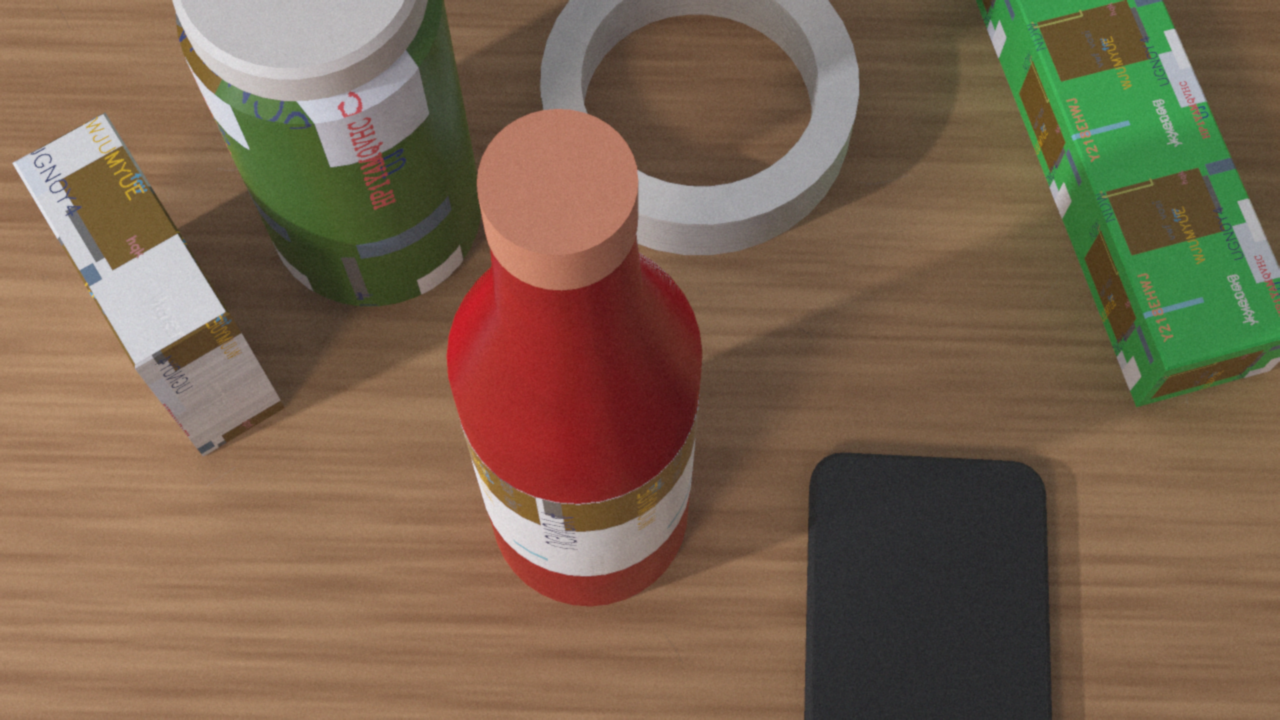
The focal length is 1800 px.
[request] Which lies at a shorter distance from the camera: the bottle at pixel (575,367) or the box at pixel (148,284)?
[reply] the bottle
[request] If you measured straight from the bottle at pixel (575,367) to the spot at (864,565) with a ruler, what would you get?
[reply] 18.5 cm
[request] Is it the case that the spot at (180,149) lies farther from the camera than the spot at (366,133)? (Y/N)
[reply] Y
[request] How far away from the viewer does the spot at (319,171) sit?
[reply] 47.8 cm
